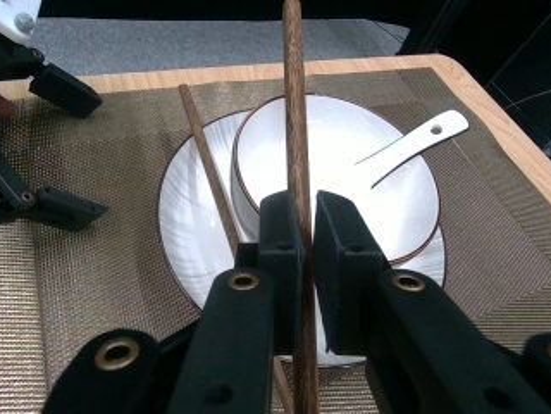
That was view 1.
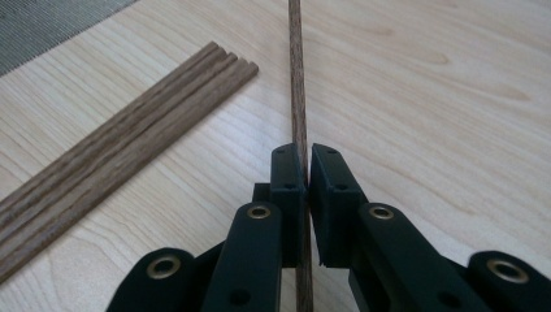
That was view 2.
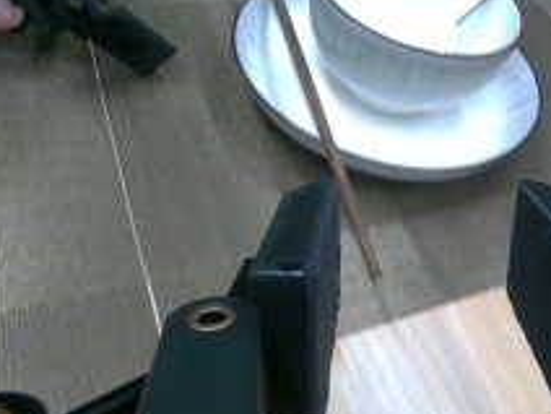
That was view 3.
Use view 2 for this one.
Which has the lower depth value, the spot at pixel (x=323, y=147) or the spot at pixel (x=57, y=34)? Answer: spot at pixel (x=323, y=147)
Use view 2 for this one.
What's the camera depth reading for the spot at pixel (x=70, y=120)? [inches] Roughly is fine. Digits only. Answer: 6
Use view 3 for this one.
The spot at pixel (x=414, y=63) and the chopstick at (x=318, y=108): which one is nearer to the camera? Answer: spot at pixel (x=414, y=63)
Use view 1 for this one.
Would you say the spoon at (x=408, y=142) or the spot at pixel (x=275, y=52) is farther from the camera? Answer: spot at pixel (x=275, y=52)
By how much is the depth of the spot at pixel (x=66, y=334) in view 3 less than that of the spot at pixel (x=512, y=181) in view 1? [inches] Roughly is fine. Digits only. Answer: 4
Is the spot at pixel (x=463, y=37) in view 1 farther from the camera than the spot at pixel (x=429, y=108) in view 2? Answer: Yes.
